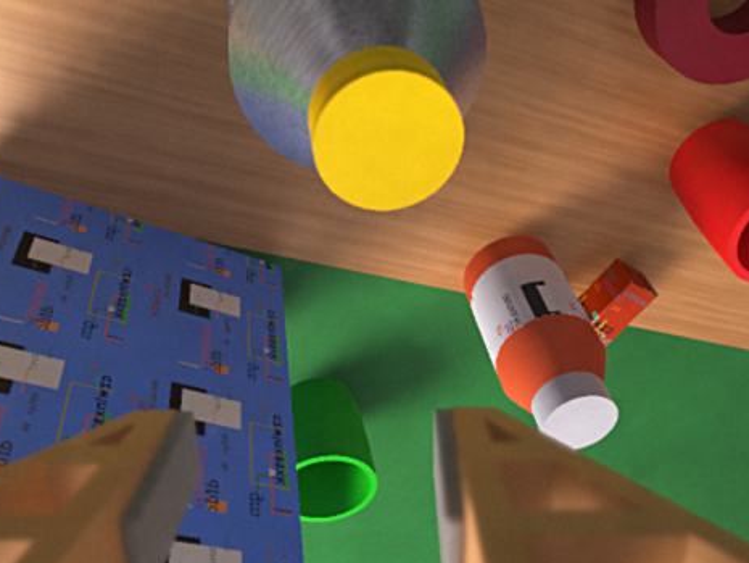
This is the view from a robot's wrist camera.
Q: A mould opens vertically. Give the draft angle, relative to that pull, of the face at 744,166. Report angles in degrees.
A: ~2 deg
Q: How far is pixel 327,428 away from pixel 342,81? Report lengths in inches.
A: ~9.3 inches
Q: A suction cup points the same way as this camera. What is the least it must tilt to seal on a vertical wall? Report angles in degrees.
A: ~52 deg
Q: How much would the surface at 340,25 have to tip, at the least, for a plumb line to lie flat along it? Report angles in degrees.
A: ~33 deg
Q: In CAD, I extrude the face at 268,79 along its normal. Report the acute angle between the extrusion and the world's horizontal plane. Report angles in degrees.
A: ~33 deg
